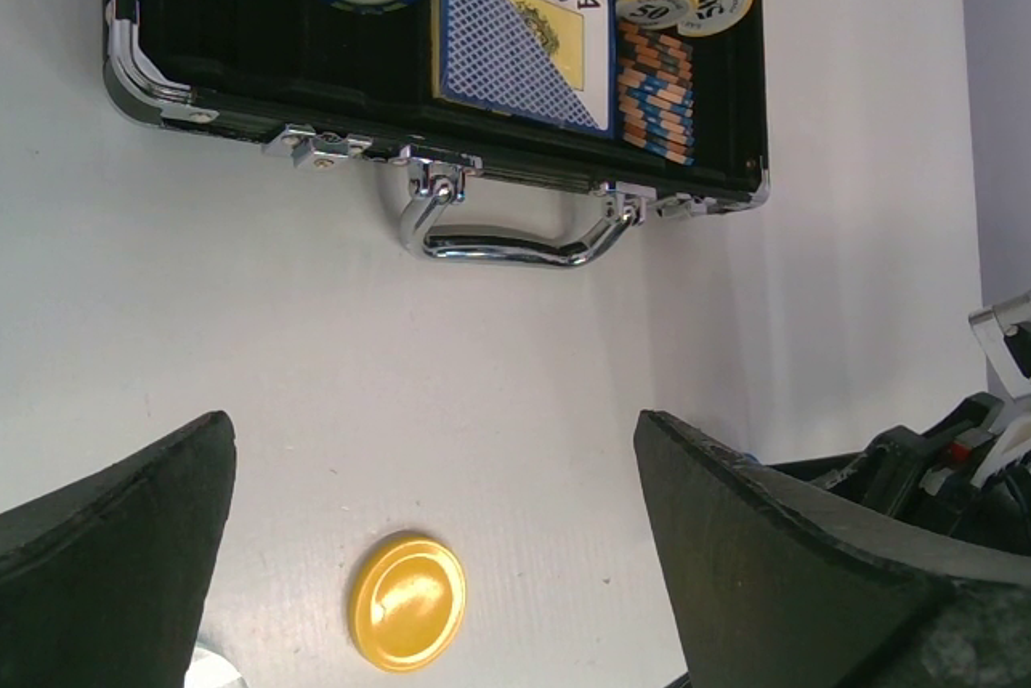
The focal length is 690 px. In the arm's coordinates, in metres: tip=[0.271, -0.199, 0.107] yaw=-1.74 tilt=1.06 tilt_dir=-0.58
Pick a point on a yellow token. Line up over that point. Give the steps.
Yellow token: at (408, 597)
Where the gripper would land: (262, 408)
Error right in the image: about 0.056 m
Error up in the image: about -0.073 m
Image right, in the arm's axes = (cos(yaw), sin(yaw)) = (cos(-1.74), sin(-1.74)) = (-0.168, -0.986)
Image up, in the arm's axes = (-sin(yaw), cos(yaw)) = (0.986, -0.168)
Move = error right * image right + error up * image up = 0.056 * (-0.168, -0.986) + (-0.073) * (0.986, -0.168) = (-0.081, -0.043) m
Goal = tip + move = (0.271, -0.199) + (-0.081, -0.043) = (0.190, -0.242) m
Length of the move = sqrt((-0.081)^2 + (-0.043)^2) = 0.092 m
Lined up to begin with (within 0.02 m)? 0.092 >= 0.02, so no
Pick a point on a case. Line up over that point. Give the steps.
Case: at (220, 80)
Where the gripper would land: (262, 408)
Error right in the image: about -0.029 m
Error up in the image: about 0.090 m
Image right, in the arm's axes = (cos(yaw), sin(yaw)) = (cos(-1.74), sin(-1.74)) = (-0.168, -0.986)
Image up, in the arm's axes = (-sin(yaw), cos(yaw)) = (0.986, -0.168)
Move = error right * image right + error up * image up = -0.029 * (-0.168, -0.986) + 0.090 * (0.986, -0.168) = (0.094, 0.013) m
Goal = tip + move = (0.271, -0.199) + (0.094, 0.013) = (0.365, -0.186) m
Length of the move = sqrt(0.094^2 + 0.013^2) = 0.095 m
Lined up to begin with (within 0.02 m)? 0.095 >= 0.02, so no
